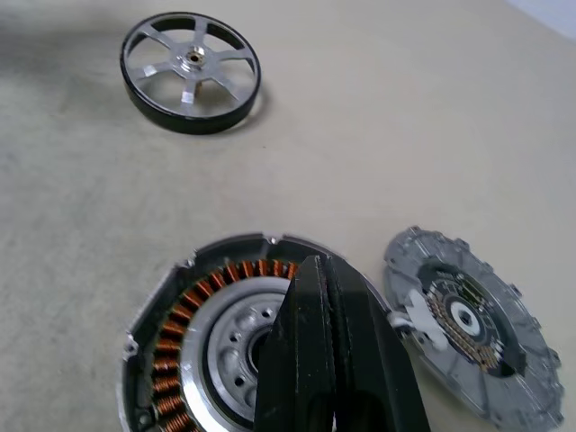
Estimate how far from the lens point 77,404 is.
Around 0.109 m.
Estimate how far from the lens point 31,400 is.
Around 0.107 m.
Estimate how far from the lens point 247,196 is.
Around 0.180 m.
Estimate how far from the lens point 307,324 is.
Around 0.069 m.
